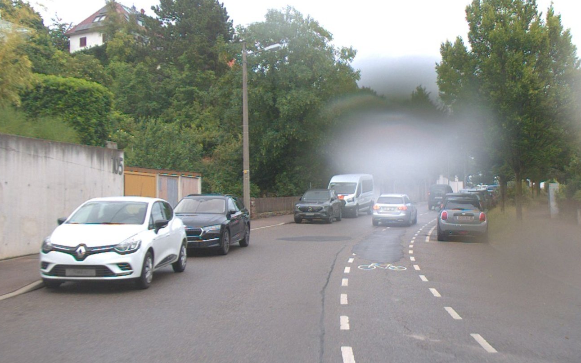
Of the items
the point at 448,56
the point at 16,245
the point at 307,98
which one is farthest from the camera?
the point at 307,98

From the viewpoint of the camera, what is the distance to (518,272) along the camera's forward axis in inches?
618

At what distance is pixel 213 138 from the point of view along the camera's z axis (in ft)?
188

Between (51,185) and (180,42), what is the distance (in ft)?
145

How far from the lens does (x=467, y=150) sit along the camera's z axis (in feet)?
107

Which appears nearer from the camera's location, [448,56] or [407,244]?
[407,244]

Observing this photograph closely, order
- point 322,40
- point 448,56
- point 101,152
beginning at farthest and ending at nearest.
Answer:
1. point 322,40
2. point 448,56
3. point 101,152

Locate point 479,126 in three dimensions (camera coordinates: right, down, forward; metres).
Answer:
(7.11, -1.98, 26.96)

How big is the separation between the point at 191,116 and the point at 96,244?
48310 mm

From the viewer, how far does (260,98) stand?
46.8 metres

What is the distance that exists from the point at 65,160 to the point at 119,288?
27.8 ft

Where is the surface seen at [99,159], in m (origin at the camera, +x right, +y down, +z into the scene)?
(-5.60, -0.61, 21.65)

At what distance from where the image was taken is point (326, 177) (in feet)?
166

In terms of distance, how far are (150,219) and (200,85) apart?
47.6m

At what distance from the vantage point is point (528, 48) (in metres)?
24.3

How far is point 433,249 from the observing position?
21.9 meters

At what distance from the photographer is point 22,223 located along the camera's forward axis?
17.0m

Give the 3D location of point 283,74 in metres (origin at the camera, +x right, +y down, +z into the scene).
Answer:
(-0.44, -6.72, 48.14)

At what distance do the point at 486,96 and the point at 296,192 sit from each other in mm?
22961

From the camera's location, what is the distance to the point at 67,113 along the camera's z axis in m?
23.0

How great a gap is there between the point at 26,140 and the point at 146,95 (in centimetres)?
4274

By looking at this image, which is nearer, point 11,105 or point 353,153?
point 11,105

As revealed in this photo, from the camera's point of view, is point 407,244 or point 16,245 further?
point 407,244
